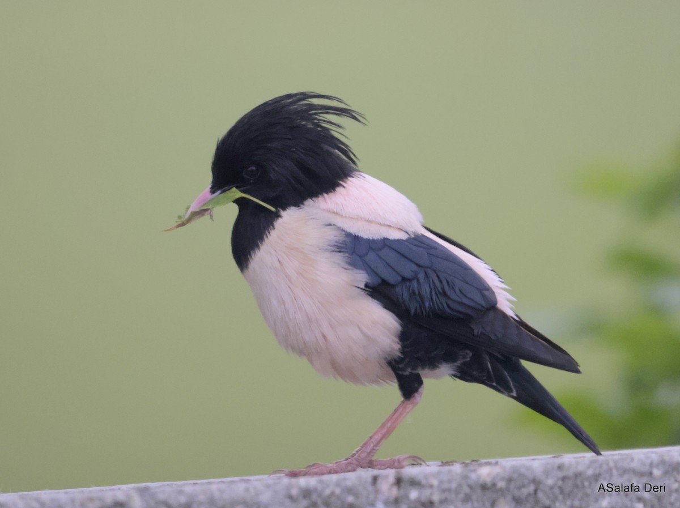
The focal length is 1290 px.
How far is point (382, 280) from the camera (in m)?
0.48
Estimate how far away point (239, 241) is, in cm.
49.5
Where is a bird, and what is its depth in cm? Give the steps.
Pixel: (364, 272)
Endpoints: (224, 136), (598, 452)
Size in pixels = √((598 − 224)² + (452 − 136)²) = 490 px
Real size ≈ 18.5 cm
Depth = focal length × real size / size in pixels = 1290 × 18.5 / 490 = 48.7 cm
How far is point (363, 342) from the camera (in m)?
0.48
